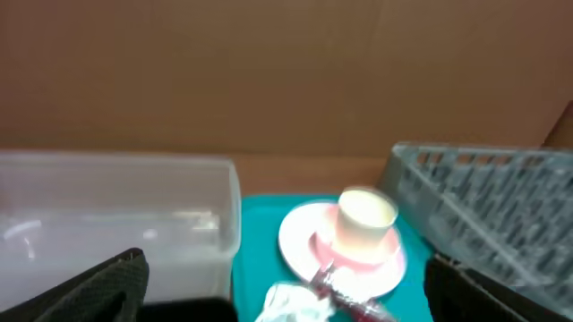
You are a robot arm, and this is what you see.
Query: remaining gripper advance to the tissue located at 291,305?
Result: 5.0 in
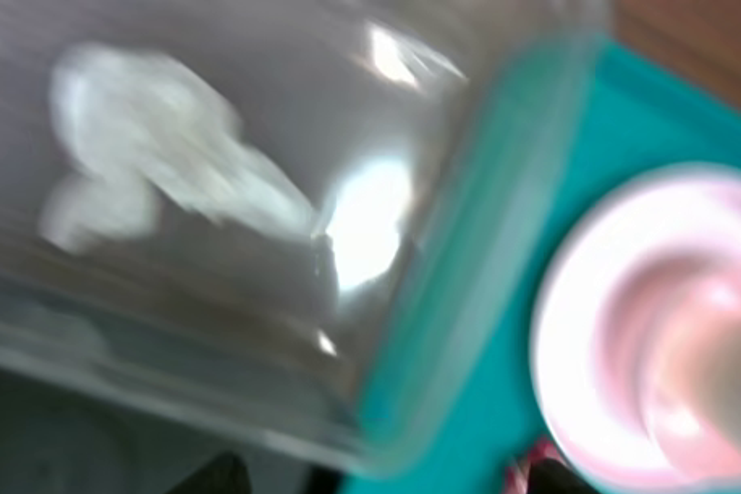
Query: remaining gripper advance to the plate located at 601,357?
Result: 7.2 in
